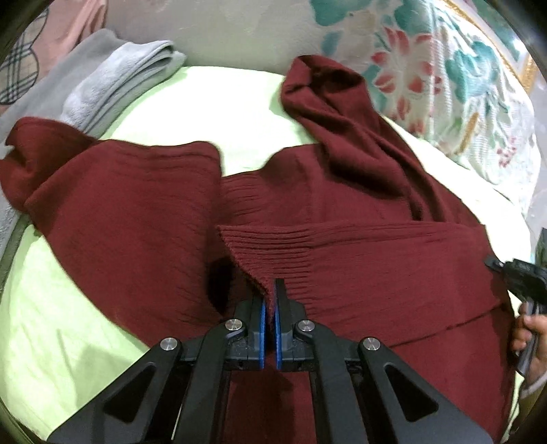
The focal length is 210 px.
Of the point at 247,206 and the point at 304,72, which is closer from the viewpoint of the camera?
the point at 247,206

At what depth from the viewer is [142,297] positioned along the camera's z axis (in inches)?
4.07

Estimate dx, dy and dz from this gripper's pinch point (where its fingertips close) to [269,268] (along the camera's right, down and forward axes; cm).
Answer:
(0.1, -1.0, 0.1)

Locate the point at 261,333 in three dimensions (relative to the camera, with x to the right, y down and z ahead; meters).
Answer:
(-0.003, 0.041, 0.076)

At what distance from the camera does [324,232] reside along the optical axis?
151 millimetres

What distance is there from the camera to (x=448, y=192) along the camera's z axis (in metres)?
0.239

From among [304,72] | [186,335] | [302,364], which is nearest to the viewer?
[302,364]

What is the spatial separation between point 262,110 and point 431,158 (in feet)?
1.078

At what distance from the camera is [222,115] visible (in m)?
0.222

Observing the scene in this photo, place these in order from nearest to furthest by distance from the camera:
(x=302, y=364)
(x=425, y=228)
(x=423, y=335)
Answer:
1. (x=302, y=364)
2. (x=423, y=335)
3. (x=425, y=228)

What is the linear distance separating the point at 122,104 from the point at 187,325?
282 millimetres

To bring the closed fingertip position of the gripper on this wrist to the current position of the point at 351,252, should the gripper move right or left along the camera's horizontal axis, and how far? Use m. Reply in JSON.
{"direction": "right", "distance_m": 0.065}

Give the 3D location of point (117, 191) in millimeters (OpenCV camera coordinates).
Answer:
(-123, -30, 140)

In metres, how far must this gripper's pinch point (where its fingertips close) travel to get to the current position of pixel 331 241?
0.057

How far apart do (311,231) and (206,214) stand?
0.238 feet

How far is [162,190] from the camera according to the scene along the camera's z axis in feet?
0.420

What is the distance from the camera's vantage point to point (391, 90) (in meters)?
0.275

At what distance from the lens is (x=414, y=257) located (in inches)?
6.53

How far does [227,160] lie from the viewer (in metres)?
0.193

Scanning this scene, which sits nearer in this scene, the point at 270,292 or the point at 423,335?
the point at 270,292

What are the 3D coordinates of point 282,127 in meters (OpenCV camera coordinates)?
(0.018, -0.120, 0.232)

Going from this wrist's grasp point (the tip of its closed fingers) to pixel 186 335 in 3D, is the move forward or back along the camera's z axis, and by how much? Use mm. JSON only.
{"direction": "back", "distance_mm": 32}

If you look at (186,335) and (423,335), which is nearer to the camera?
(186,335)

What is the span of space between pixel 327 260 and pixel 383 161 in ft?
0.434

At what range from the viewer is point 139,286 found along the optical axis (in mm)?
107

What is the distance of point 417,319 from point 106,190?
0.939 feet

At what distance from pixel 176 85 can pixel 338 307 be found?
34.2cm
